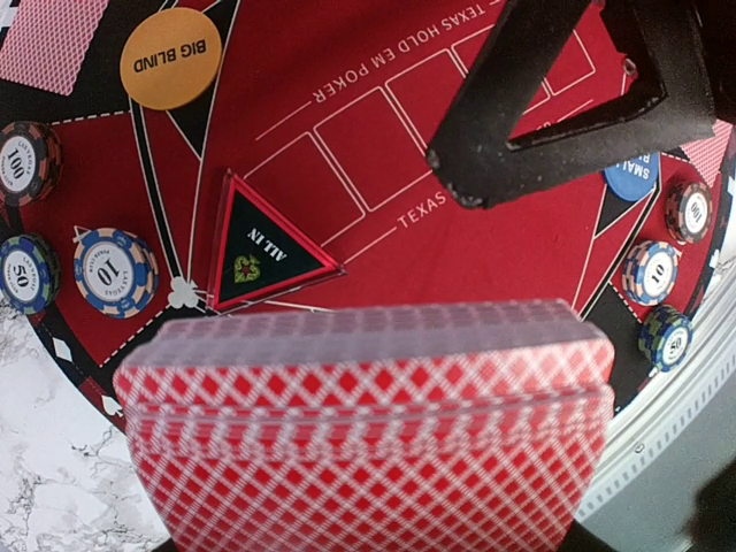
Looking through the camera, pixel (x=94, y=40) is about 12.5 centimeters away.
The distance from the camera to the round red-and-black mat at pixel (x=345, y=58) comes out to 15.0 centimeters.
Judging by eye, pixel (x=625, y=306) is 21.0 centimeters from the camera.
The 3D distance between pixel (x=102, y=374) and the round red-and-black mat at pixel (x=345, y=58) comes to 20.2 centimeters.
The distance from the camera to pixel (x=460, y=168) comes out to 6.7 centimeters.
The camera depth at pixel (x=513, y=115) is 6.3 centimeters.
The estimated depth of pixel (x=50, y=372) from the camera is 17.0 centimeters.
